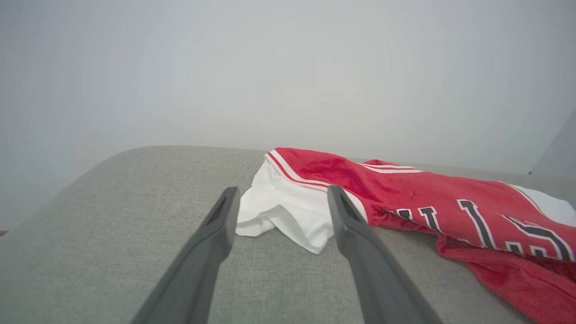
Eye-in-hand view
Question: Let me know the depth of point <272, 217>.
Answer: 22.5 cm

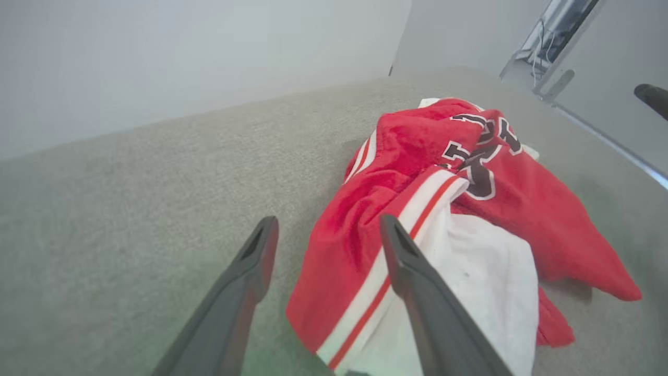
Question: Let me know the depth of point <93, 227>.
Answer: 17.2 cm

